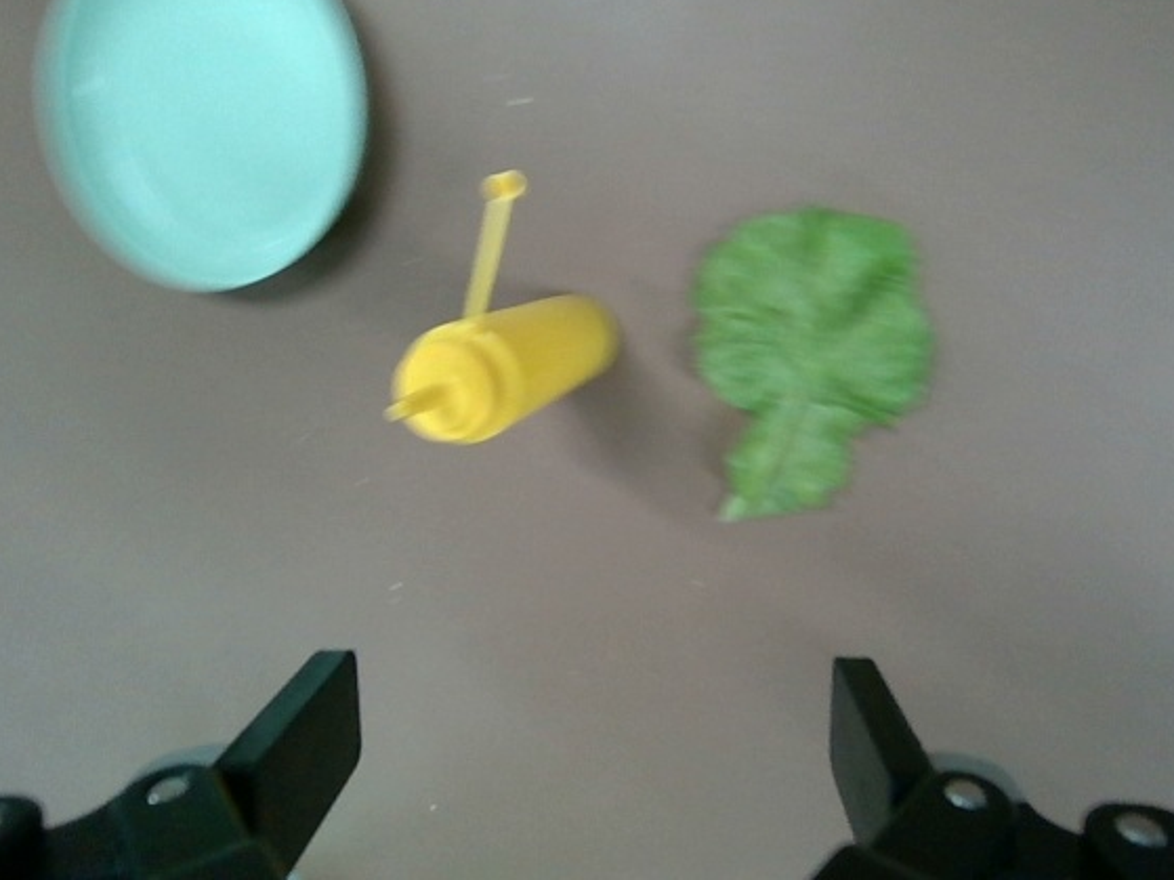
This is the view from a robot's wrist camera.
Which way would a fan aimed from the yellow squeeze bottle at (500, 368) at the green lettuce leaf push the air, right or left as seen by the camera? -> right
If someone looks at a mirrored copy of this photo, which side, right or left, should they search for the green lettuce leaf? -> left
